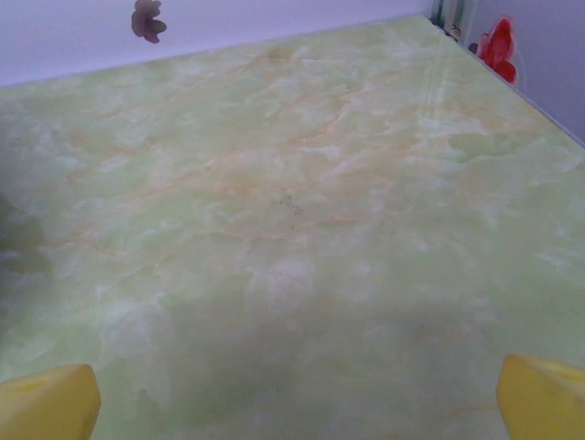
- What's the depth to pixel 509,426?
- ~9.1 centimetres
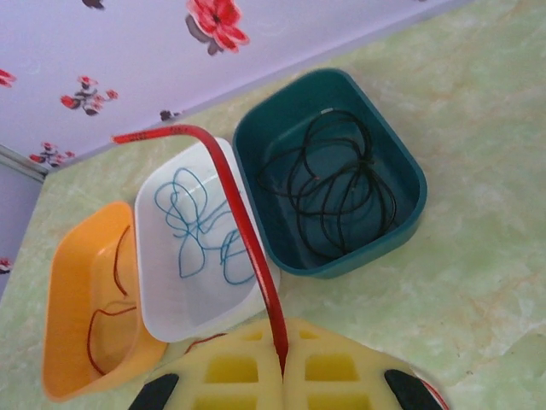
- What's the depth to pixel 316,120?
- ~45.6 centimetres
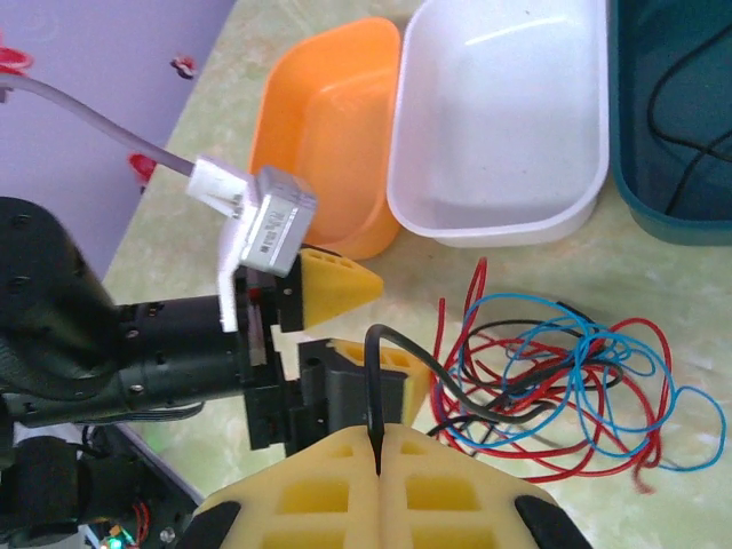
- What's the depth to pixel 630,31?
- ~35.8 centimetres
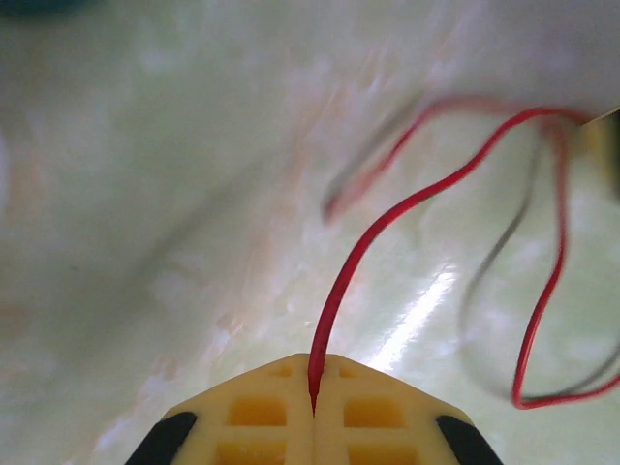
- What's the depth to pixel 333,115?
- ~15.7 centimetres
